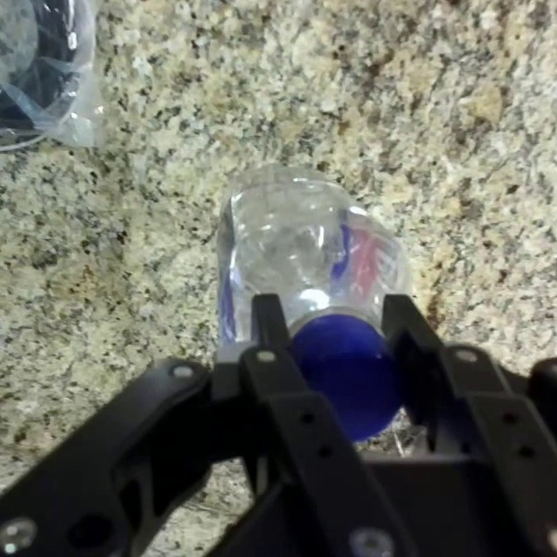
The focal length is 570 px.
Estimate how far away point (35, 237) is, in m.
0.413
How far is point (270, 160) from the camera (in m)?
0.386
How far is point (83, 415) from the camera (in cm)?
44.9
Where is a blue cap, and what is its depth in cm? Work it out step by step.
Pixel: (342, 357)
Edges: (312, 319), (391, 420)
Size in pixels = sqrt((391 - 312)^2 + (420 - 319)^2) = 128 px
Physical size: about 3.3 cm
Depth = focal length * physical size / size in pixels = 570 * 3.3 / 128 = 14.7 cm
